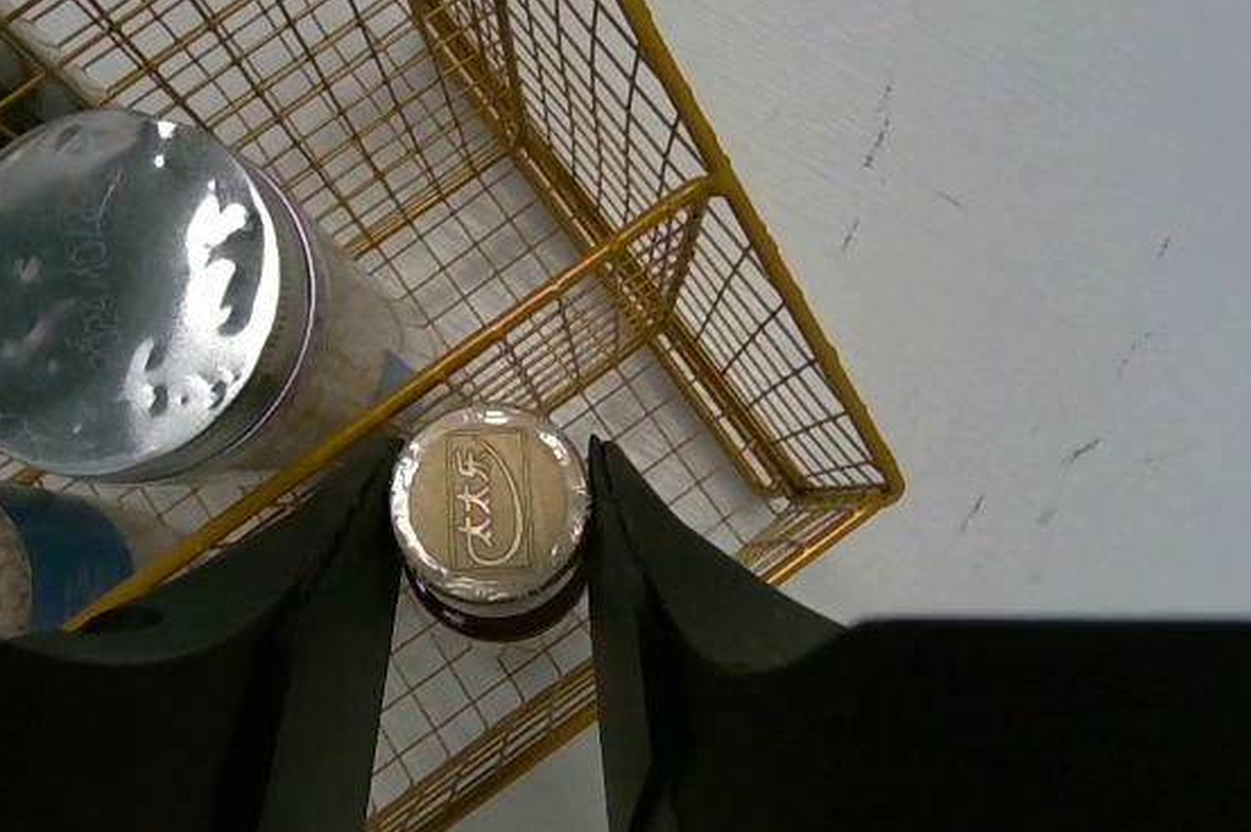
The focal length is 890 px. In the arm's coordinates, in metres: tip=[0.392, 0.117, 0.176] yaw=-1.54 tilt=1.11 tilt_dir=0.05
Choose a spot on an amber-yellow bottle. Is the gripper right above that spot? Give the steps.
Amber-yellow bottle: at (489, 498)
Where the gripper would land: (497, 462)
Offset right in the picture ≈ 0.002 m
Offset up in the picture ≈ -0.008 m
Picture right, in the arm's axes = (cos(yaw), sin(yaw)) = (cos(-1.54), sin(-1.54)) = (0.031, -1.000)
Picture up, in the arm's axes = (-sin(yaw), cos(yaw)) = (1.000, 0.031)
Move = offset right · picture right + offset up · picture up = 0.002 · (0.031, -1.000) + (-0.008) · (1.000, 0.031) = (-0.008, -0.002) m
Target = tip + move = (0.392, 0.117) + (-0.008, -0.002) = (0.384, 0.115) m
Distance to move = √((-0.008)² + (-0.002)²) = 0.008 m
Lined up (within 0.02 m)? 0.008 < 0.02, so yes
